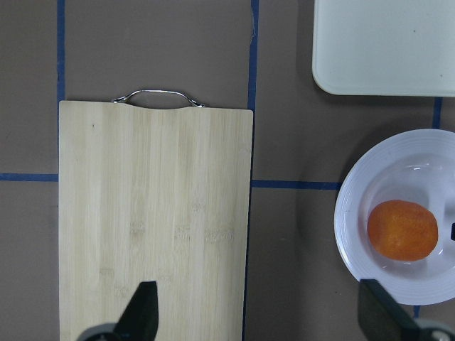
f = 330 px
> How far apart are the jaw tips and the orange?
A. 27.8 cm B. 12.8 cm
A. 27.8 cm
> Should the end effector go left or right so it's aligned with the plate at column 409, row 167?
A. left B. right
B. right
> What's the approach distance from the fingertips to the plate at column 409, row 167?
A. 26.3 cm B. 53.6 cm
A. 26.3 cm
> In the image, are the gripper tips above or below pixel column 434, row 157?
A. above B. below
B. below
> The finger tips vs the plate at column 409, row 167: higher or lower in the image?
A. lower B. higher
A. lower
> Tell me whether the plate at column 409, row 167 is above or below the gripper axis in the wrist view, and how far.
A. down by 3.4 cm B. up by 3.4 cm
B. up by 3.4 cm
